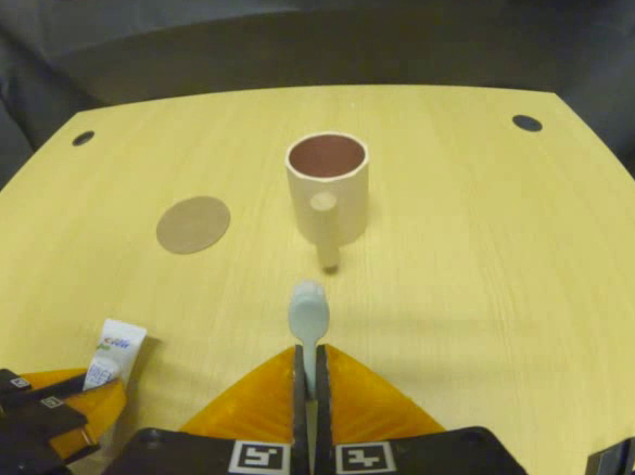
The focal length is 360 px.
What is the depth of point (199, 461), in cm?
6.2
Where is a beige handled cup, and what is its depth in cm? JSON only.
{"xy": [329, 155], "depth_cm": 36.4}
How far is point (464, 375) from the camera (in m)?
0.246
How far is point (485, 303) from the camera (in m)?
0.295
